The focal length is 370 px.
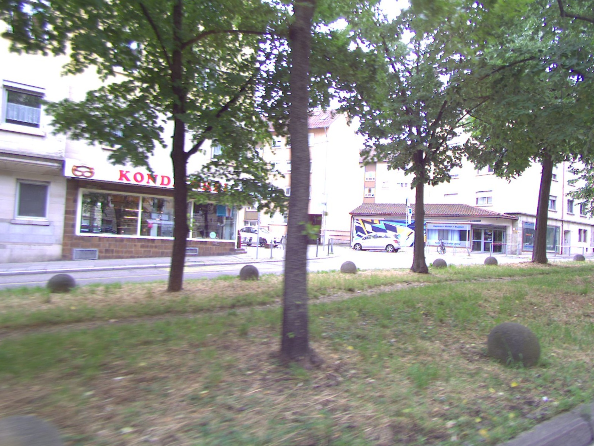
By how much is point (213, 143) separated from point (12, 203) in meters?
11.8

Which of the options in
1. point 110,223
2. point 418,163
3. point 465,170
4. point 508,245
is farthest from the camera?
point 465,170

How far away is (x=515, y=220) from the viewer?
3188 centimetres

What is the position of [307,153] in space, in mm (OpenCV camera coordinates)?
(110, -658, 3601)

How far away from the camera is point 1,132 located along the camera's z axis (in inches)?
542

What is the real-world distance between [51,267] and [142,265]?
291 cm

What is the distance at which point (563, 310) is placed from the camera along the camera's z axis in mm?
5822

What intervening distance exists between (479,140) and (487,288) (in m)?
5.34

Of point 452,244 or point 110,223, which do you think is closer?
point 110,223

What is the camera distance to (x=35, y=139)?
14.2 meters

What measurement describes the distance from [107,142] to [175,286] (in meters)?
2.91

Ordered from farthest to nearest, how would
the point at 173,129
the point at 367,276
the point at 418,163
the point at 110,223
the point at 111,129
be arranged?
1. the point at 110,223
2. the point at 418,163
3. the point at 367,276
4. the point at 173,129
5. the point at 111,129

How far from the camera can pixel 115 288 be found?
25.0 feet

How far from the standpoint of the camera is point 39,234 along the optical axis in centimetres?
1488

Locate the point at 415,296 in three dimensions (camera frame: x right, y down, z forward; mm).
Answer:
(2136, 1267, 6488)

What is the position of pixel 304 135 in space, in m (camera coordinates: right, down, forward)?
(0.08, -0.86, 3.76)

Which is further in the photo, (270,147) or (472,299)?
(270,147)

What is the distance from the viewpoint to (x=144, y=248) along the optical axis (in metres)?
16.6

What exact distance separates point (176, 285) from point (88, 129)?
3125 mm

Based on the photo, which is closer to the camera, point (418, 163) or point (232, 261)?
point (418, 163)

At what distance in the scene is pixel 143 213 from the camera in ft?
63.3

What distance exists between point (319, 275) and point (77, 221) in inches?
448

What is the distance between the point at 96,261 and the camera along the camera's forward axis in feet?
47.5
